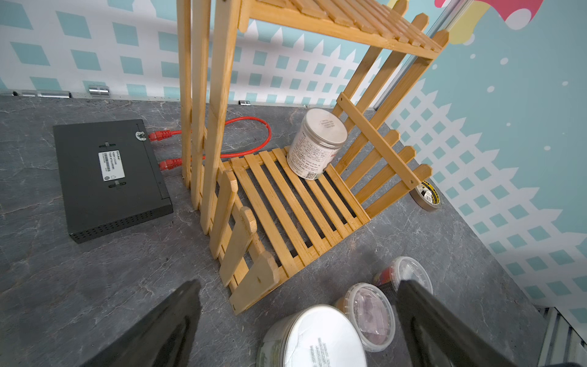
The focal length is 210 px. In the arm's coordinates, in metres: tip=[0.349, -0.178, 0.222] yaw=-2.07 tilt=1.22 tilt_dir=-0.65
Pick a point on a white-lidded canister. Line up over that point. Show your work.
White-lidded canister: pixel (321, 138)
Spot straight below the gripper: (232, 339)
Error right in the picture ~ 0.077 m
Error up in the picture ~ 0.240 m
Picture right, in the arm's axes = (cos(yaw), sin(yaw)) = (cos(-2.07), sin(-2.07)) = (-0.479, -0.878)
Picture up, in the arm's axes = (-sin(yaw), cos(yaw)) = (0.878, -0.479)
Move = error right * picture right + error up * picture up = 0.077 * (-0.479, -0.878) + 0.240 * (0.878, -0.479) = (0.174, -0.183) m
Target = tip + move = (0.349, -0.178) + (0.174, -0.183) = (0.523, -0.361) m
Length of the move = sqrt(0.174**2 + (-0.183)**2) = 0.253 m
Lined up before the move (within 0.02 m)? 0.253 >= 0.02, so no
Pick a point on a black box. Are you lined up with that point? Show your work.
Black box: pixel (113, 185)
Spot straight below the gripper: (232, 339)
Error right in the picture ~ -0.182 m
Error up in the picture ~ 0.140 m
Picture right, in the arm's axes = (cos(yaw), sin(yaw)) = (cos(-2.07), sin(-2.07)) = (-0.479, -0.878)
Picture up, in the arm's axes = (-sin(yaw), cos(yaw)) = (0.878, -0.479)
Move = error right * picture right + error up * picture up = -0.182 * (-0.479, -0.878) + 0.140 * (0.878, -0.479) = (0.210, 0.093) m
Target = tip + move = (0.349, -0.178) + (0.210, 0.093) = (0.559, -0.085) m
Length of the move = sqrt(0.210**2 + 0.093**2) = 0.230 m
Lined up (within 0.02 m)? 0.230 >= 0.02, so no
